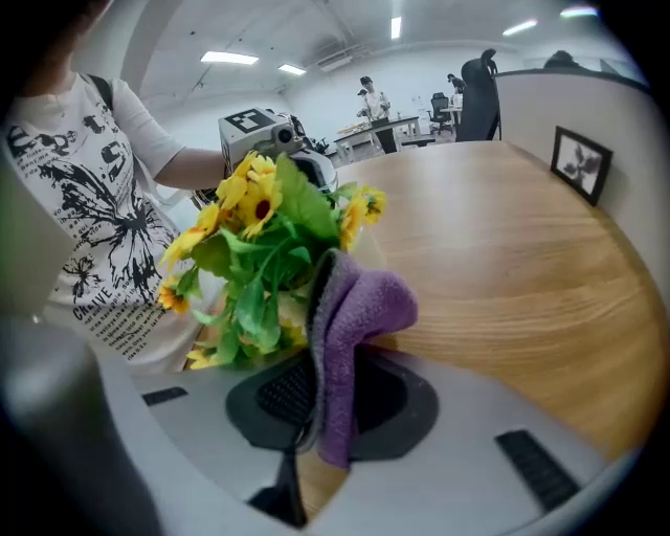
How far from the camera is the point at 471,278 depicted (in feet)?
0.425

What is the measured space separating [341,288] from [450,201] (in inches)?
9.83

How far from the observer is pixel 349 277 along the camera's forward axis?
0.094m

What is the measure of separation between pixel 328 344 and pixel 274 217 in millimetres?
78

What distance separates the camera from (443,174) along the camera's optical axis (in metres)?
0.275

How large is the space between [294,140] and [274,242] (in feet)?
0.582

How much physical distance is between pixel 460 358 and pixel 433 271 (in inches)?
3.55

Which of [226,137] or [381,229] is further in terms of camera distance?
[381,229]

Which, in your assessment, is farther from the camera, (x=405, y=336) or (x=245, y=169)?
(x=405, y=336)

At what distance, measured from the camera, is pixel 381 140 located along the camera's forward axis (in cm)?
230.1

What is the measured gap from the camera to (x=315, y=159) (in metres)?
0.174

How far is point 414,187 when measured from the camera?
0.916 ft

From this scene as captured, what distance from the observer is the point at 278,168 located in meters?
0.078

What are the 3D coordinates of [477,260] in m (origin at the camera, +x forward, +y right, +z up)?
(0.137, 0.156, 0.004)

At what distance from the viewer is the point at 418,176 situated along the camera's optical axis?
0.305 meters

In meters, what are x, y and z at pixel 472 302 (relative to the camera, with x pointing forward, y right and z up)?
(0.116, 0.128, -0.035)

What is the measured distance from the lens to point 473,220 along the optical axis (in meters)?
0.171

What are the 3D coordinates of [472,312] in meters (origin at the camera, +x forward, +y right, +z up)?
(0.111, 0.123, -0.043)

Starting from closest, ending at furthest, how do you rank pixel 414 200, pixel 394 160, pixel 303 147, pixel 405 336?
pixel 405 336 < pixel 303 147 < pixel 414 200 < pixel 394 160

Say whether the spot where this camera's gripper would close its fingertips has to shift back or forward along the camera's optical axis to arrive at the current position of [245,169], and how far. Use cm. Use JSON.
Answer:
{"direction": "back", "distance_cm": 2.1}

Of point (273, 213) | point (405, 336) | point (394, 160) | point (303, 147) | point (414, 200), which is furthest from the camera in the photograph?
point (394, 160)

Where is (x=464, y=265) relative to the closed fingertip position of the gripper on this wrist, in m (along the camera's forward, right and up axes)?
(0.035, 0.146, 0.052)

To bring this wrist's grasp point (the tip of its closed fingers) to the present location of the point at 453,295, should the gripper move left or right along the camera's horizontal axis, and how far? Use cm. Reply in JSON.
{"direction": "right", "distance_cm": 12.1}

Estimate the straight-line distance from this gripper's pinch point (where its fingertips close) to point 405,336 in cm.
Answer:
7.4

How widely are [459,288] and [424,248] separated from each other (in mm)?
66

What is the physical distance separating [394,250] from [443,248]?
61 millimetres

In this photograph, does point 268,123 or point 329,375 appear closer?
point 329,375
